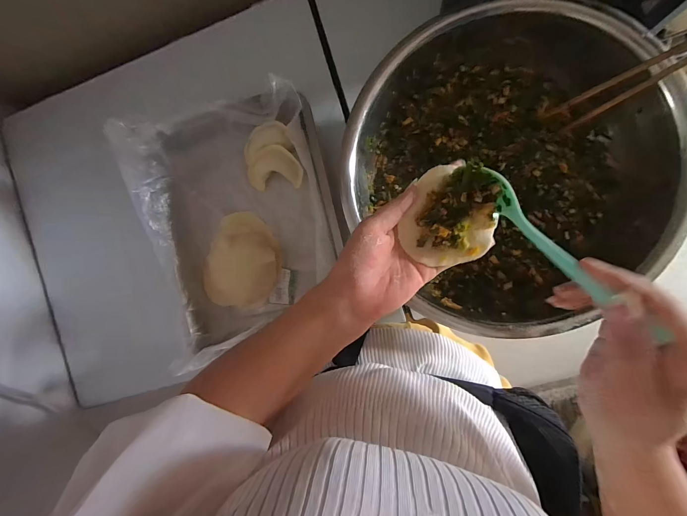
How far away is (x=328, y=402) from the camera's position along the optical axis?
0.929 ft

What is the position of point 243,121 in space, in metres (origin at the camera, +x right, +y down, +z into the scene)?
(-0.144, -0.196, 0.424)

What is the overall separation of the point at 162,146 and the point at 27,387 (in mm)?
434

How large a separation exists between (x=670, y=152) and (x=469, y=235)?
246mm

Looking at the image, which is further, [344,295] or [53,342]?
[53,342]

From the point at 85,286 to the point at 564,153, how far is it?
0.80 meters

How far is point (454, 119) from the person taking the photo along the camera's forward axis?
0.38 meters

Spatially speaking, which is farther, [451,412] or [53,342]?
[53,342]

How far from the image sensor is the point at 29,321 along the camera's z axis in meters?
0.48

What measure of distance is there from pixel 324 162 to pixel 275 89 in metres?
0.11

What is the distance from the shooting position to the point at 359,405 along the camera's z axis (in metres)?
0.28

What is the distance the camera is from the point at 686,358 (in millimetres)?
167

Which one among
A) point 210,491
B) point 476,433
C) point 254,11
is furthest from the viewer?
point 254,11

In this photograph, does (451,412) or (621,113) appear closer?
(451,412)

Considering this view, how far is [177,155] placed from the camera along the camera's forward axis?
0.45 m

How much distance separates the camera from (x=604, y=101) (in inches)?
13.26

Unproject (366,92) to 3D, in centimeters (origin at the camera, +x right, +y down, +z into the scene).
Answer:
(2.5, -18.1, 32.2)

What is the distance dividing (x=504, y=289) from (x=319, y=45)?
0.77m

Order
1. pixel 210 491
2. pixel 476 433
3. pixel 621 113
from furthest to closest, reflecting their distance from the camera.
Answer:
pixel 621 113
pixel 476 433
pixel 210 491

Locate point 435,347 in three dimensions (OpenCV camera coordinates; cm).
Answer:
(11.4, 11.1, 36.6)

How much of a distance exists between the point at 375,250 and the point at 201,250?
1.099ft

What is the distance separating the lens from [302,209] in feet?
1.50

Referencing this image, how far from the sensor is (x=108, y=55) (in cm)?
86.5
